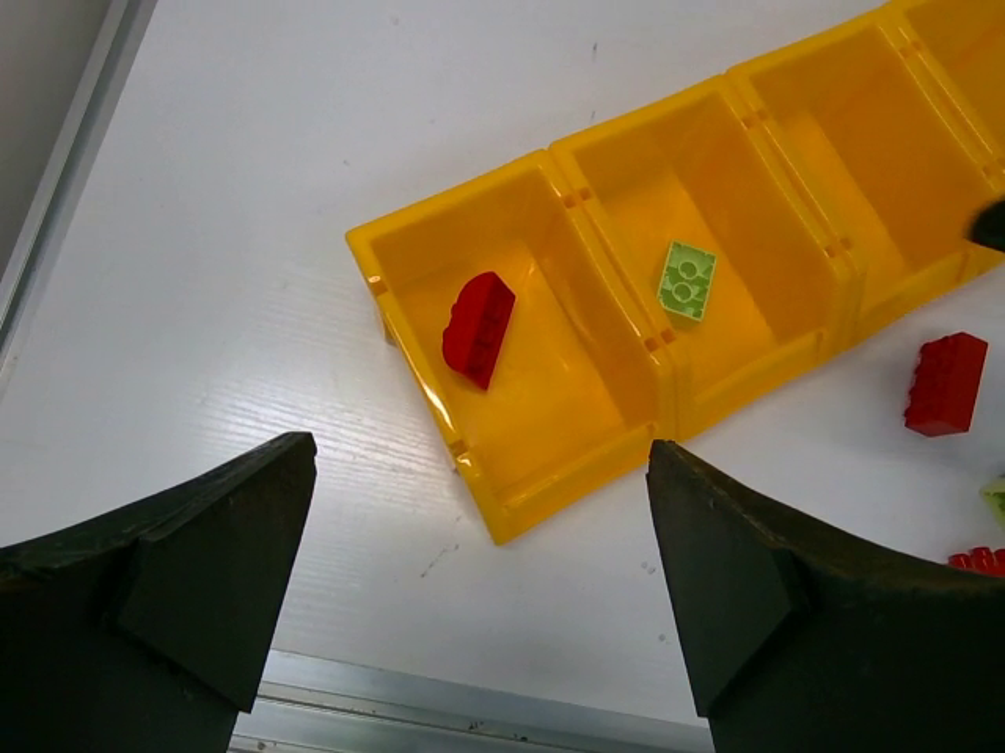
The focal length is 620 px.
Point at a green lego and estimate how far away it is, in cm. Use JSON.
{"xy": [688, 267], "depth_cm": 39.1}
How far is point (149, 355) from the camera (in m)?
0.362
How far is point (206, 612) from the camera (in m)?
0.098
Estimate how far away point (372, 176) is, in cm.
39.9
